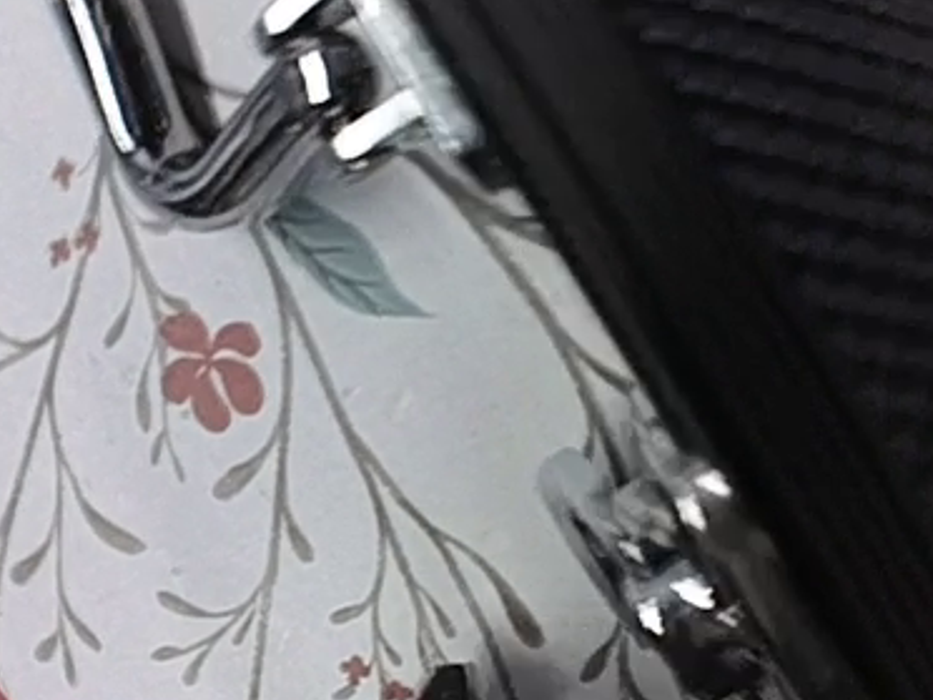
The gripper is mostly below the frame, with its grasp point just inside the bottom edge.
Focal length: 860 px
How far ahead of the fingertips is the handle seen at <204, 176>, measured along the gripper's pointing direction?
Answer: Around 1.2 inches
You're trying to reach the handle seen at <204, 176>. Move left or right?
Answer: Left
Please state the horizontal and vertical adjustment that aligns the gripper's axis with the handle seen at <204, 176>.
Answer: 1.8 inches left, 2.2 inches up
